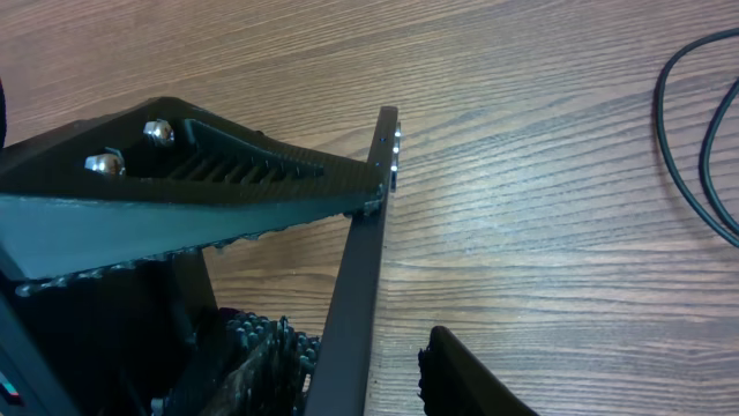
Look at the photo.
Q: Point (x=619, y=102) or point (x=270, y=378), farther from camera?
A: point (x=619, y=102)
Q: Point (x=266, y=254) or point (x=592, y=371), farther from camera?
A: point (x=266, y=254)
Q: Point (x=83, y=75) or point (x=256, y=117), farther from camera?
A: point (x=83, y=75)
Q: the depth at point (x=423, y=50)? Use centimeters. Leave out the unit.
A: 33.4
